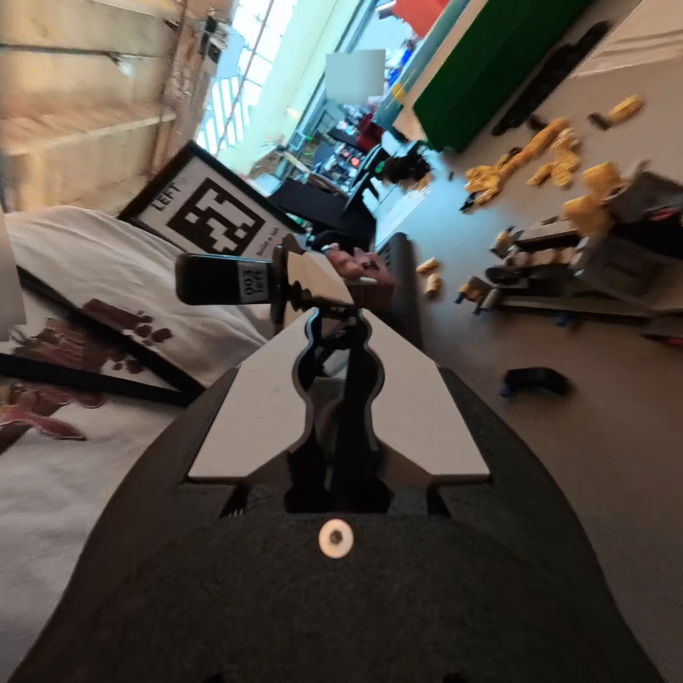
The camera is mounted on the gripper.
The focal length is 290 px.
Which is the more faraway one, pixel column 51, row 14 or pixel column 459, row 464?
Farther: pixel column 51, row 14
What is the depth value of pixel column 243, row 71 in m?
Estimated at 4.57 m.
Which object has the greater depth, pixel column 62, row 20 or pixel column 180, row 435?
It would be pixel column 62, row 20.
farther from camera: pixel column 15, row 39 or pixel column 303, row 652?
Pixel column 15, row 39 is more distant.
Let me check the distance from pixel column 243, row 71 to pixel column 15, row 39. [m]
About 3.00 m.
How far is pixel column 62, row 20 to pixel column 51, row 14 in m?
It's about 0.12 m.
